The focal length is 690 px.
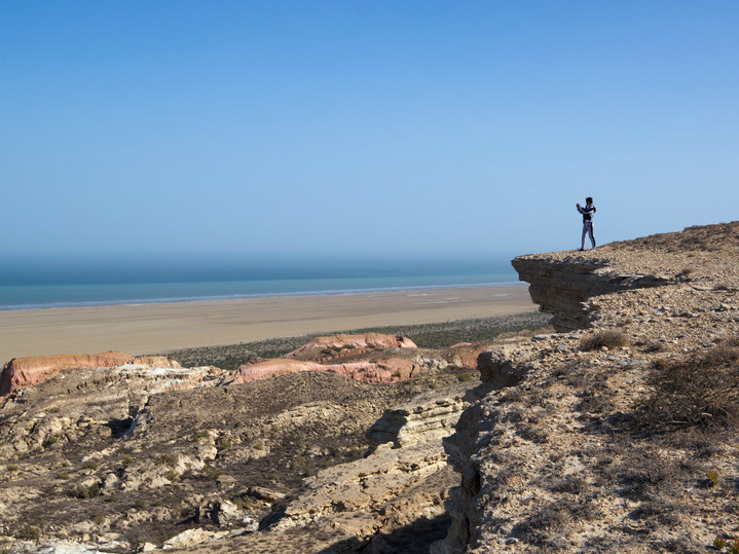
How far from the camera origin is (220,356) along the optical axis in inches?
1579

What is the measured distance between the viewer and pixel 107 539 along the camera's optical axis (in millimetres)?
12028

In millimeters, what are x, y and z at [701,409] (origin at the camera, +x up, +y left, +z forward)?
(-1355, -3382, 7092)

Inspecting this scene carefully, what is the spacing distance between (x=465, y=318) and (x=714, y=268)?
46.7 m

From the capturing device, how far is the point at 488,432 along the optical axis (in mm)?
7289

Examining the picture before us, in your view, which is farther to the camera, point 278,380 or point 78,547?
point 278,380

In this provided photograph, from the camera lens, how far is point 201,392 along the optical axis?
19779 mm

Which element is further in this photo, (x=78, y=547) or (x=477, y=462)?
(x=78, y=547)

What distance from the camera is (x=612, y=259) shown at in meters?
17.5

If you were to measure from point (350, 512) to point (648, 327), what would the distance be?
5646 mm

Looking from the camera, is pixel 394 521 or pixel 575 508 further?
pixel 394 521

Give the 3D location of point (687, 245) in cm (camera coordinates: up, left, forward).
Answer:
(87, -872, 1919)

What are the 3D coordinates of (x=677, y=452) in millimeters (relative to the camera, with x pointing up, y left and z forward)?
(-1647, -2882, 6490)

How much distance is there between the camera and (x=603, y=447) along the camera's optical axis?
6687 mm

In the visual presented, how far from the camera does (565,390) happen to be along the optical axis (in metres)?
8.03

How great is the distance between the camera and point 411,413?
15628 millimetres

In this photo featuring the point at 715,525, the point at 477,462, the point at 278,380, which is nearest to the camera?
the point at 715,525

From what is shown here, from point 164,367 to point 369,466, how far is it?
1185 cm

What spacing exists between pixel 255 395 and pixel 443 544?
12635 millimetres

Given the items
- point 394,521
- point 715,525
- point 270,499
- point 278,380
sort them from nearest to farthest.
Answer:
1. point 715,525
2. point 394,521
3. point 270,499
4. point 278,380

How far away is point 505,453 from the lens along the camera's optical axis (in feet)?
22.0

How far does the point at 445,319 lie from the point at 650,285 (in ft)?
155

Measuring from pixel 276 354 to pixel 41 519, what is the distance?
87.2 ft
